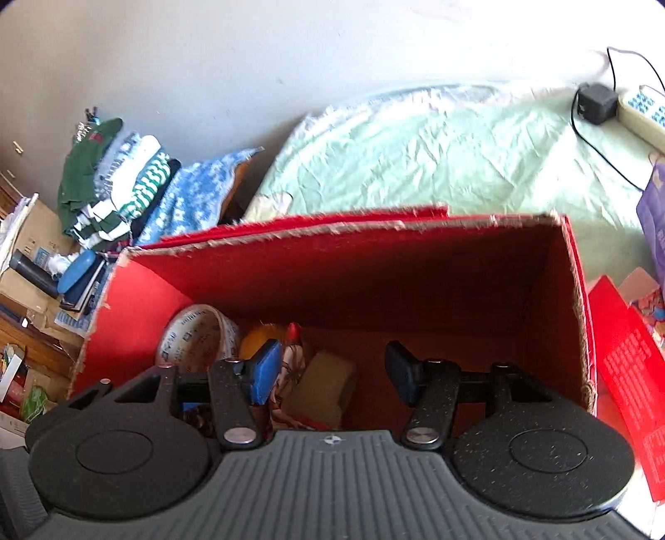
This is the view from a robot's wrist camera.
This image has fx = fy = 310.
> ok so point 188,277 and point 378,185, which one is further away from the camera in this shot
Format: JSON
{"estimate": "point 378,185"}
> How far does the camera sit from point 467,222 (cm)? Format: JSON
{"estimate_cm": 11.5}
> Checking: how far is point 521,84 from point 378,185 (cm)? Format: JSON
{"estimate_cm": 27.9}
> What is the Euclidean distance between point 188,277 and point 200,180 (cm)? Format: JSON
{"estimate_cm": 38.4}
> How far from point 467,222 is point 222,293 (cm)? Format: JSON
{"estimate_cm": 18.8}
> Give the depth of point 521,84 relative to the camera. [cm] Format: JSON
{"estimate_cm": 32.4}
